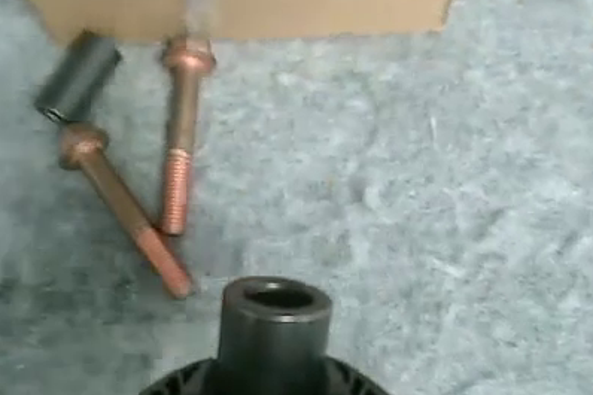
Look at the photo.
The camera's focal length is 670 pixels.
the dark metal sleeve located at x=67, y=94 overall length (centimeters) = 3.6
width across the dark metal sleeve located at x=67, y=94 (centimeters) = 1.7
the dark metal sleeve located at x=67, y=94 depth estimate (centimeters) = 24.5
